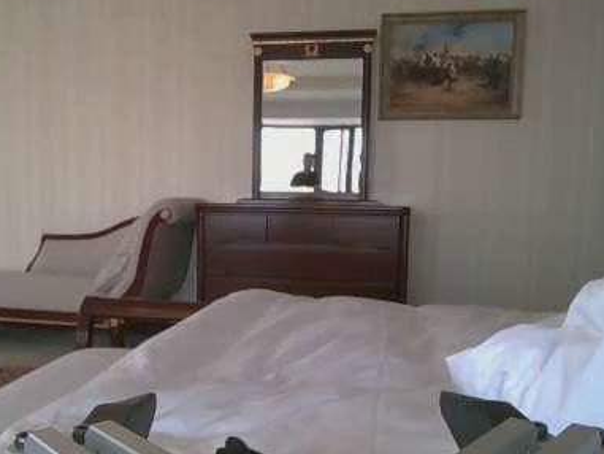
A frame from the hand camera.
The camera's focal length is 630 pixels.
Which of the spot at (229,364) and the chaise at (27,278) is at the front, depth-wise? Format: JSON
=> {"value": "spot at (229,364)"}
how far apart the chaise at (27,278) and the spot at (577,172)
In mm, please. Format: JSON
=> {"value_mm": 3125}
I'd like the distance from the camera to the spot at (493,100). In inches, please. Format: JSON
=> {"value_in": 139.5}
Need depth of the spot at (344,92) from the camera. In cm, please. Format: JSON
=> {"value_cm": 360.5}
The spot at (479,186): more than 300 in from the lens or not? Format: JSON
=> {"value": false}
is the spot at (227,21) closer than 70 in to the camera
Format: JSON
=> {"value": false}
